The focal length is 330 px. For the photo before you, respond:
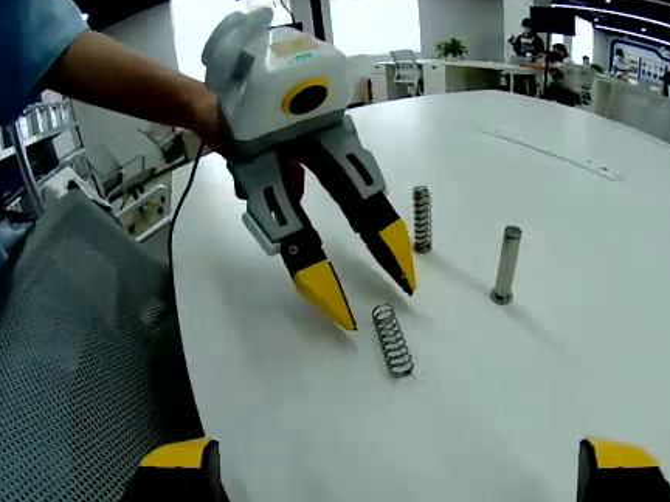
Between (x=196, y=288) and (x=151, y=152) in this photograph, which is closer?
(x=196, y=288)

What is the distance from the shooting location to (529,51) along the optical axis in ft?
9.52

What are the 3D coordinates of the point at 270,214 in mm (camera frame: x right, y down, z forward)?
(-39, -22, 195)

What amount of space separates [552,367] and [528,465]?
0.07m

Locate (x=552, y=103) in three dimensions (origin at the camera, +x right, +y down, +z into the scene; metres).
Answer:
(0.719, -0.556, 0.878)

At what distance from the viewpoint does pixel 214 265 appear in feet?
1.07

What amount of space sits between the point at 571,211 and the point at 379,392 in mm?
296

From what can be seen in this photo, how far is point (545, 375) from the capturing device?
155 millimetres

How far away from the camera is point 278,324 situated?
23.8cm

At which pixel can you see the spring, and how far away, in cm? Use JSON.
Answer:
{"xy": [391, 341], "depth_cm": 19.3}

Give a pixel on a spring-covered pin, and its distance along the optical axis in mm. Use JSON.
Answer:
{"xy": [422, 219], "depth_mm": 260}

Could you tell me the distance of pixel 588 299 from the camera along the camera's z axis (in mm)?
191

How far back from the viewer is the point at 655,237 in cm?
23.1

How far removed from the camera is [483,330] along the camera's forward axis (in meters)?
0.19

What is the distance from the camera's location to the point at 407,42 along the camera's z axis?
170.39 inches

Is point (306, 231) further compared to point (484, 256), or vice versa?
point (484, 256)

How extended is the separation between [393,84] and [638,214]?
4.54 m

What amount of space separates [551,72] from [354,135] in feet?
13.57

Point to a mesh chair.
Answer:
(41, 375)

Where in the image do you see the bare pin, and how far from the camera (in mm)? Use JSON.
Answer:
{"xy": [504, 265], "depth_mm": 196}

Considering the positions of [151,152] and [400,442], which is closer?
[400,442]
